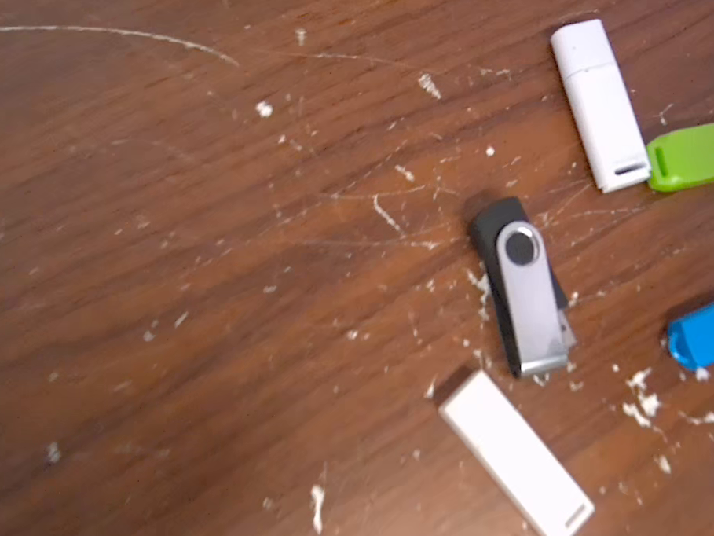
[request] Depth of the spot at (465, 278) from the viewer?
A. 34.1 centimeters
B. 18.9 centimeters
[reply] B
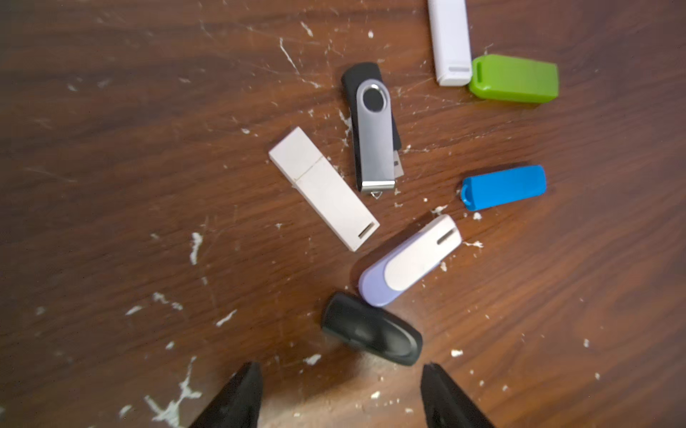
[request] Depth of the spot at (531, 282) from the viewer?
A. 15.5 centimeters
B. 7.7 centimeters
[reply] A
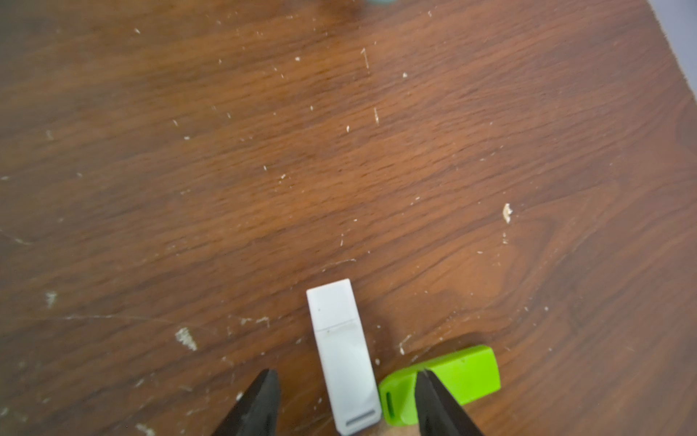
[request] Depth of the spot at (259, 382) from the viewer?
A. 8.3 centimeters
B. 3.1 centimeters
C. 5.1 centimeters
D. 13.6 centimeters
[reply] A
